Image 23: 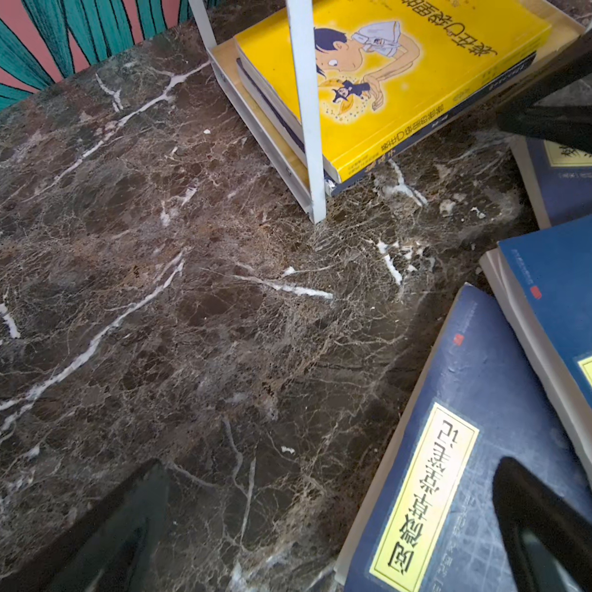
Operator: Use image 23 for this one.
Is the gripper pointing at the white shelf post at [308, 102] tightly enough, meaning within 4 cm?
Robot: no
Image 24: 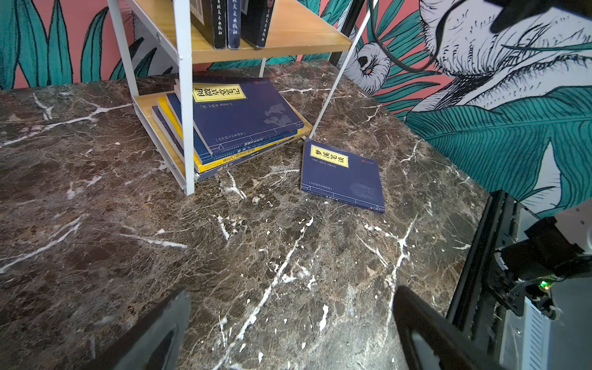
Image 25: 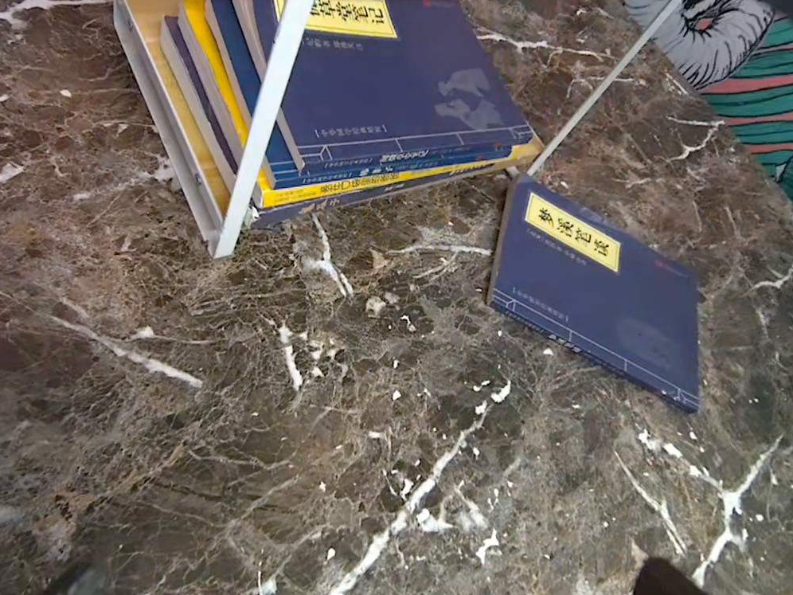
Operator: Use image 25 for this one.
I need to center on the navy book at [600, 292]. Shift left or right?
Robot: right
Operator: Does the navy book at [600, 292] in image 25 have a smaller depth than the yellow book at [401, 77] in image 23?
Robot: no
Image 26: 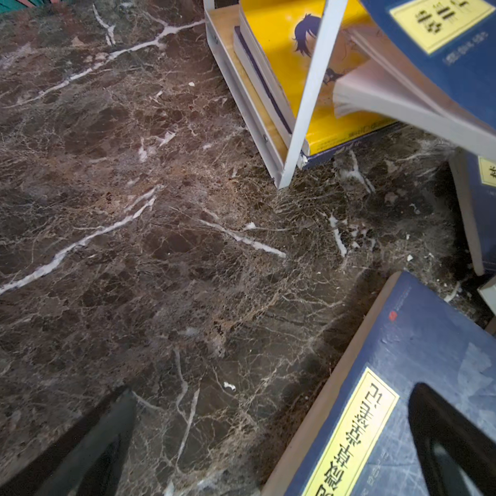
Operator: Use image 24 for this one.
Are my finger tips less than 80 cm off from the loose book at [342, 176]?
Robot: yes
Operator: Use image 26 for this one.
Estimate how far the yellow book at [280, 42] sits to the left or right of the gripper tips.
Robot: 1.3 cm right
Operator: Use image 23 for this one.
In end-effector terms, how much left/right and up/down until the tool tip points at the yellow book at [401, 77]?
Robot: 6.1 cm right, 10.7 cm up
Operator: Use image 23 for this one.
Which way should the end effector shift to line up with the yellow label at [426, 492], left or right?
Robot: right
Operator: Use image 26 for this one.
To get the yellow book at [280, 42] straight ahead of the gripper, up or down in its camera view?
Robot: up
